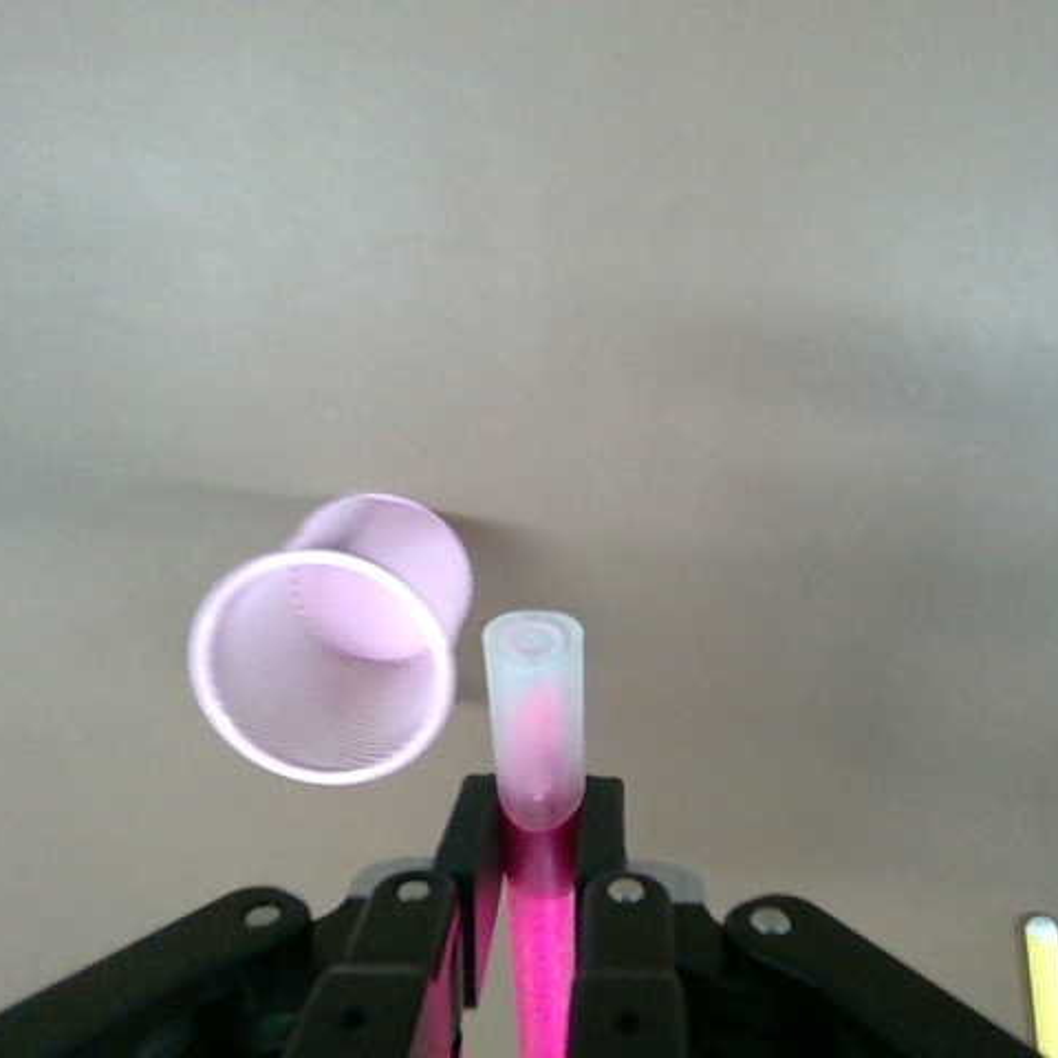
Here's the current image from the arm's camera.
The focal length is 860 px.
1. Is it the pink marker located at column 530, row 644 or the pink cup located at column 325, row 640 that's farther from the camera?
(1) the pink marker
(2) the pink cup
(2) the pink cup
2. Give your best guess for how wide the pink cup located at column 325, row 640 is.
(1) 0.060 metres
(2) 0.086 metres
(2) 0.086 metres
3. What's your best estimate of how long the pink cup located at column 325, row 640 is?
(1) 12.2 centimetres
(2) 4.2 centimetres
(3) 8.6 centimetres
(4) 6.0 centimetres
(1) 12.2 centimetres
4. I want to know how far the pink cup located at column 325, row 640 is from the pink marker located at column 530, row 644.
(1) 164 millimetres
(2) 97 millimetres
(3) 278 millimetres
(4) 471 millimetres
(3) 278 millimetres
